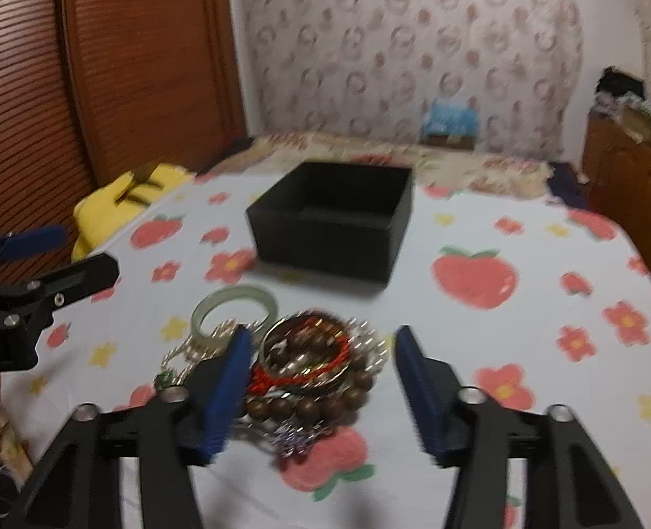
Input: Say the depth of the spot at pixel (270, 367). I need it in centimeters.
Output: roughly 17.6 centimeters
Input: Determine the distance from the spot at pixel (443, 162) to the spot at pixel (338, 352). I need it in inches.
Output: roughly 48.4 inches
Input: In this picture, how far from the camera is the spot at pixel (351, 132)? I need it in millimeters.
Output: roughly 2140 millimeters
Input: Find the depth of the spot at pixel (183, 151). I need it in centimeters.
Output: roughly 110.3 centimeters
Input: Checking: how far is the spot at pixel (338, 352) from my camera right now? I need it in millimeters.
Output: roughly 178 millimeters
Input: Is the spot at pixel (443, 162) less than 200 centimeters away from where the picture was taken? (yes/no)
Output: yes
